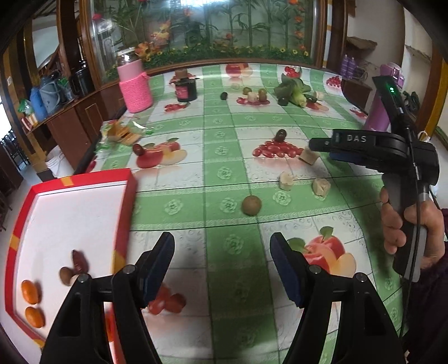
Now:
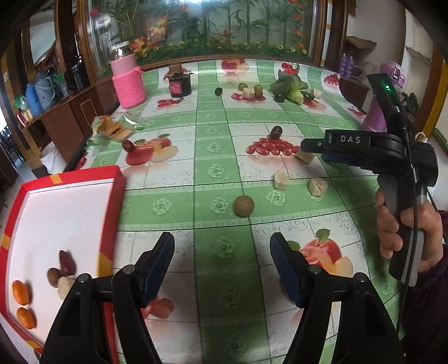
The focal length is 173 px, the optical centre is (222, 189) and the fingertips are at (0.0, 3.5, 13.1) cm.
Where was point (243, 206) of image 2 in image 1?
[251, 206]
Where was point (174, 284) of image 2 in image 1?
[187, 280]
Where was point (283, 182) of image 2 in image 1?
[288, 183]
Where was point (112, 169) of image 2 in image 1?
[124, 172]
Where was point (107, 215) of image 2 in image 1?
[120, 215]
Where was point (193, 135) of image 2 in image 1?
[201, 139]
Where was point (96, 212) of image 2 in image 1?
[108, 213]
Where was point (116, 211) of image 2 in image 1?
[129, 212]
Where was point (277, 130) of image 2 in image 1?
[281, 133]
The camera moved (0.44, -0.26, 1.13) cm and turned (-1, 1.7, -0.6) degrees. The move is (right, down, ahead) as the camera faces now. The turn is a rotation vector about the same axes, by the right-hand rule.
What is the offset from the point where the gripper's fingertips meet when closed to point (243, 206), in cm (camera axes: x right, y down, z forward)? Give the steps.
Same point in image 1: (251, 206)
Lens distortion: small
With the camera's turn undone = (251, 206) rotated by (1, -1.7, 0.6) degrees = (246, 203)
Shift in x = 246 - 243 = 3 px, too small to triangulate
Depth by eye ~ 17.0 cm
Right of the camera = (x - centre x) * depth / focal length = (243 - 222) * 17.0 / 173 = 2.1 cm
Down from the camera = (y - centre y) * depth / focal length = (206 - 189) * 17.0 / 173 = 1.7 cm
Offset = (right, down, depth) - fingertips = (2.1, 1.7, 17.0) - (0.0, 3.5, 13.1) = (2.1, -1.8, 3.9) cm
Between the fingers? no
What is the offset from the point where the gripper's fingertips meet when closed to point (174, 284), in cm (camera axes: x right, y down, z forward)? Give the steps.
Same point in image 1: (187, 280)
Lens distortion: too large to triangulate
Depth by eye ~ 13.6 cm
Right of the camera ~ -4.3 cm
Down from the camera ~ 8.7 cm
Offset = (right, down, depth) - fingertips = (-4.3, 8.7, 13.6) - (0.0, 3.5, 13.1) = (-4.3, 5.2, 0.5) cm
Between the fingers? no
